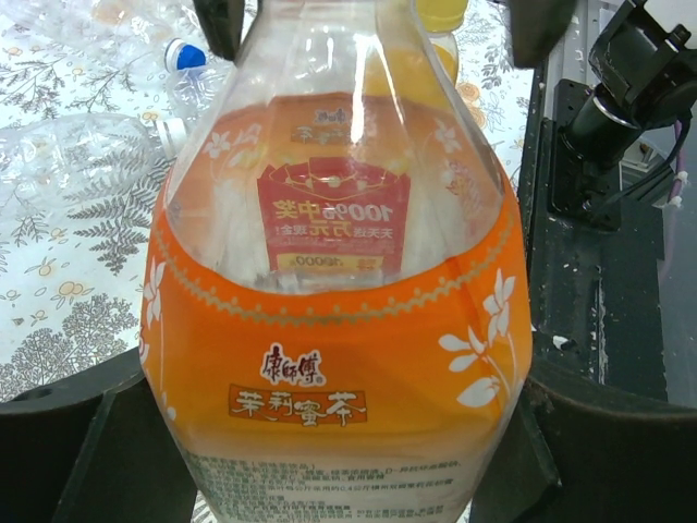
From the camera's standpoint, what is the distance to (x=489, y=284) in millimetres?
67

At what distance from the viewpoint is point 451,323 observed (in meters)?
0.064

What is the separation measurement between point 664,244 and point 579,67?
0.253m

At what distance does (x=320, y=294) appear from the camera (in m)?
0.061

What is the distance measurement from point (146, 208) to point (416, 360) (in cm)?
34.7

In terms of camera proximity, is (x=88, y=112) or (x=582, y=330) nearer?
(x=582, y=330)

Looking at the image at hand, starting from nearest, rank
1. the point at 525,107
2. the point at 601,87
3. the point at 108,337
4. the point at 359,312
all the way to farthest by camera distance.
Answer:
1. the point at 359,312
2. the point at 108,337
3. the point at 601,87
4. the point at 525,107

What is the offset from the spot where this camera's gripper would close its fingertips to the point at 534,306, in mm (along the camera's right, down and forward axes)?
(167, 17, 213)

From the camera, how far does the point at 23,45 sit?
0.427 m

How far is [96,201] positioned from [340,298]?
14.26 inches

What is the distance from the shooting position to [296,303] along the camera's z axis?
6.2cm

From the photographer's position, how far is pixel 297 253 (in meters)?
0.065

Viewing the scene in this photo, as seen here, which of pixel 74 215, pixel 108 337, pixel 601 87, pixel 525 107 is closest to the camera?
pixel 108 337

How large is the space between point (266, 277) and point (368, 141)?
2.7 centimetres

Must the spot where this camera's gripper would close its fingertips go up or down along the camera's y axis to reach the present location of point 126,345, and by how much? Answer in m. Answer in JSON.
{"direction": "down", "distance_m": 0.039}

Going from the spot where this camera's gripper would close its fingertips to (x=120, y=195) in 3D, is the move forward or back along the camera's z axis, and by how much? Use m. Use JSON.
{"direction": "forward", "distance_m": 0.210}

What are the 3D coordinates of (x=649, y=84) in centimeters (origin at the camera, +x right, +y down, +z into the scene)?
(24.3, -14.2, 33.2)

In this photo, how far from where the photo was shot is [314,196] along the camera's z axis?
6.7 centimetres

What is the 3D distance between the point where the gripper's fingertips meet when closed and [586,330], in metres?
0.296

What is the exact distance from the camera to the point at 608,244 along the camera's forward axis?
1.309 feet

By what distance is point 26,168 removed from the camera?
1.184 ft

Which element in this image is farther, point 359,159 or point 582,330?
point 582,330

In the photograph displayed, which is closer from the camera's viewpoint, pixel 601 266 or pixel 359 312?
pixel 359 312

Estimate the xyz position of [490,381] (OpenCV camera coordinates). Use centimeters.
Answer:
(2.4, 1.9, 6.8)

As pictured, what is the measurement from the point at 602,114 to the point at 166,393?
1.476ft

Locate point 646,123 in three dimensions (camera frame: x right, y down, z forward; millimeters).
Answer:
(262, -121, 361)
